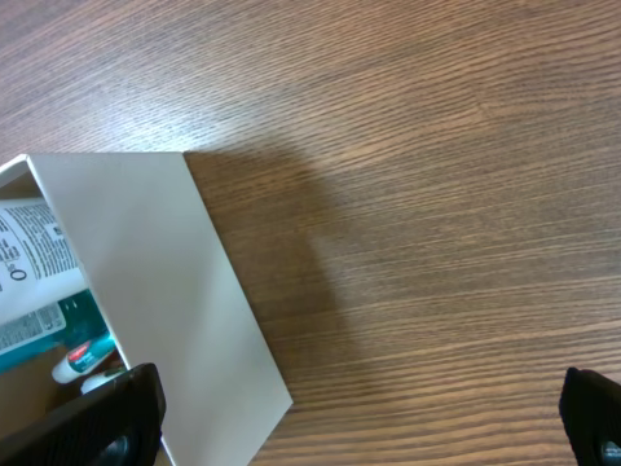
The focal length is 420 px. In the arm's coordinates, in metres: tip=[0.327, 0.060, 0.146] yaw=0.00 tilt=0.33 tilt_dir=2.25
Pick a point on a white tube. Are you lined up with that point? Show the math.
White tube: pixel (21, 272)
Going straight down, the gripper lands at: (430, 246)
Gap right in the picture ≈ -0.172 m
Gap up in the picture ≈ 0.000 m
Picture right, in the arm's axes = (cos(yaw), sin(yaw)) = (cos(0.00), sin(0.00)) = (1.000, 0.000)
Picture up, in the arm's axes = (-sin(yaw), cos(yaw)) = (0.000, 1.000)
Move = gap right * picture right + gap up * picture up = -0.172 * (1.000, 0.000) + 0.000 * (0.000, 1.000) = (-0.172, 0.000) m
Goal = tip + move = (0.327, 0.060) + (-0.172, 0.000) = (0.155, 0.060) m
Distance to move = sqrt((-0.172)^2 + 0.000^2) = 0.172 m
Lined up (within 0.02 m)? 0.172 >= 0.02, so no
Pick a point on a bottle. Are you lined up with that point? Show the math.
Bottle: pixel (67, 322)
Going straight down, the gripper lands at: (430, 246)
Gap right in the picture ≈ -0.229 m
Gap up in the picture ≈ -0.055 m
Picture right, in the arm's axes = (cos(yaw), sin(yaw)) = (cos(0.00), sin(0.00)) = (1.000, 0.000)
Picture up, in the arm's axes = (-sin(yaw), cos(yaw)) = (0.000, 1.000)
Move = gap right * picture right + gap up * picture up = -0.229 * (1.000, 0.000) + (-0.055) * (0.000, 1.000) = (-0.229, -0.055) m
Goal = tip + move = (0.327, 0.060) + (-0.229, -0.055) = (0.098, 0.005) m
Distance to move = sqrt((-0.229)^2 + (-0.055)^2) = 0.236 m
Lined up (within 0.02 m)? 0.236 >= 0.02, so no
